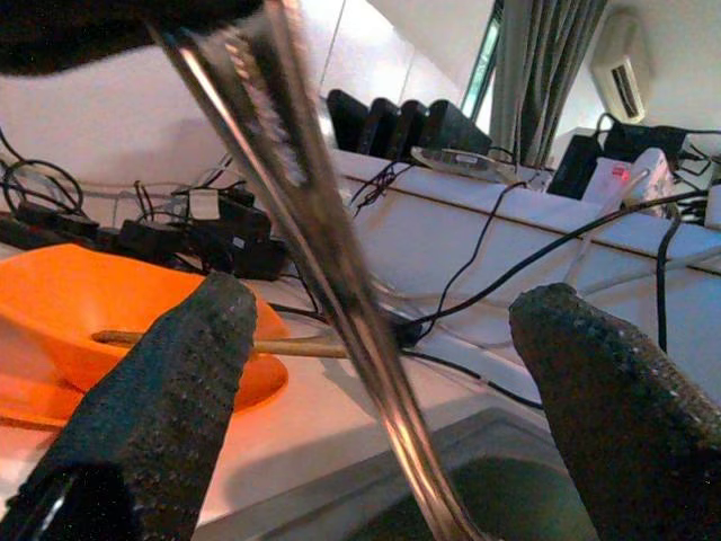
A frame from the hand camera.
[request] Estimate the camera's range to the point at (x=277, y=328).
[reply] 33.8cm
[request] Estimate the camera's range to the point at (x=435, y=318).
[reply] 53.2cm
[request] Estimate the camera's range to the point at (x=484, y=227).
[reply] 54.4cm
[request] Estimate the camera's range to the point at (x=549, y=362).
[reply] 8.8cm
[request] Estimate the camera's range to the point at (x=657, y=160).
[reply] 46.1cm
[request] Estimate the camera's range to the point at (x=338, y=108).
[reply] 78.9cm
